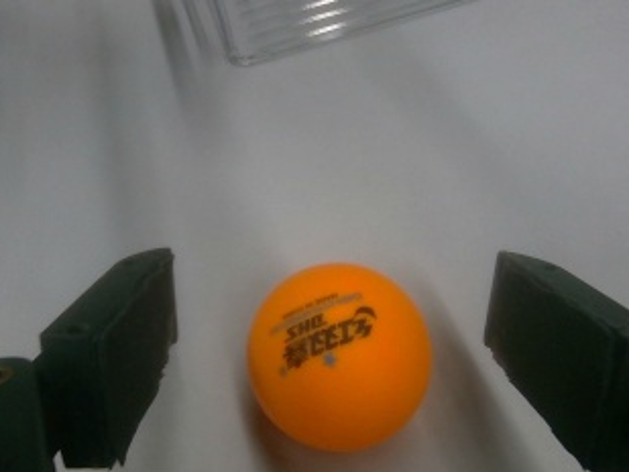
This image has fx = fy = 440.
Q1. Does the orange ball stretch wider than 20 mm? Return a boolean.
A1. true

Q2. Where along the depth axis is the orange ball, counting from the camera, in millimetres?
A2. 78 mm

